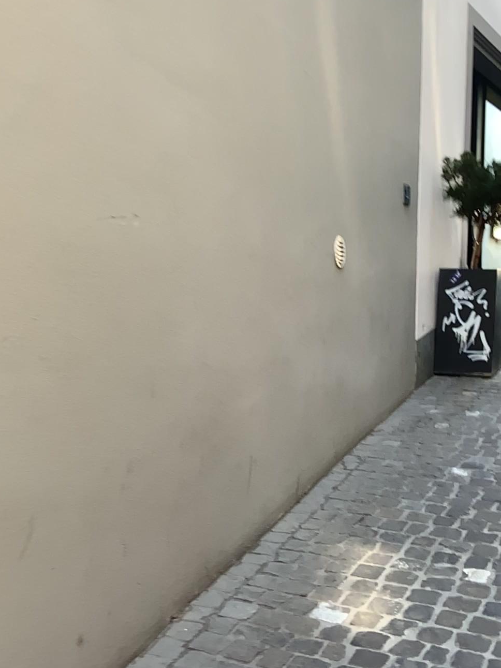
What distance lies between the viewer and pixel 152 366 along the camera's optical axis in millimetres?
2368

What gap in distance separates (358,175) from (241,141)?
4.98 feet

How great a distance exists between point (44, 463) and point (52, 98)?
0.83 meters

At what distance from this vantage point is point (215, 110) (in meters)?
2.69

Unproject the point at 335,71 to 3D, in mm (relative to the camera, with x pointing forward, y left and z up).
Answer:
(3783, -385, 1187)

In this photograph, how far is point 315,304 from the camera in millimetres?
3630

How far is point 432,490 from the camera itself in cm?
348

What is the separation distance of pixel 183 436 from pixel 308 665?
2.52ft

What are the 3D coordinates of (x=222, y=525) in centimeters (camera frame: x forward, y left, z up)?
(282, 10, -66)

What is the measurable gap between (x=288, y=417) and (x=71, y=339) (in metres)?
1.52

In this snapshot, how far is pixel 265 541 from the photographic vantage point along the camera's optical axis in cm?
305

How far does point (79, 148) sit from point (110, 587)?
1.13 meters

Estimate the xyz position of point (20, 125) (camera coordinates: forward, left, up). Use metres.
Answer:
(1.81, 0.49, 0.45)

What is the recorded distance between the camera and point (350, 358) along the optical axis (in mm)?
4116

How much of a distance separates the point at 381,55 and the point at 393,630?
3.38 metres

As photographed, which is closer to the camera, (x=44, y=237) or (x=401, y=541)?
(x=44, y=237)

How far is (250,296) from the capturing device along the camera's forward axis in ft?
9.80

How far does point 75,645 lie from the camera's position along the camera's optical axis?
202cm

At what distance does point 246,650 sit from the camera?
2.28m
